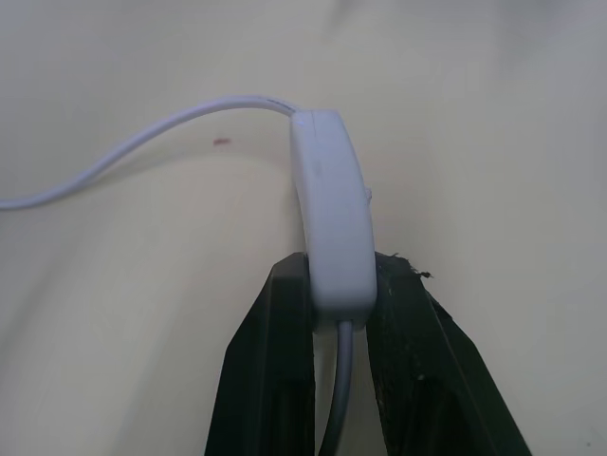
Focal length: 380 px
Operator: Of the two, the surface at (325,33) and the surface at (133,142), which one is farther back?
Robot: the surface at (325,33)
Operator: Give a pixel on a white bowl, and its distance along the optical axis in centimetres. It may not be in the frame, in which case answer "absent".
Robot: absent
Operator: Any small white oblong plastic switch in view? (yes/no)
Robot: yes
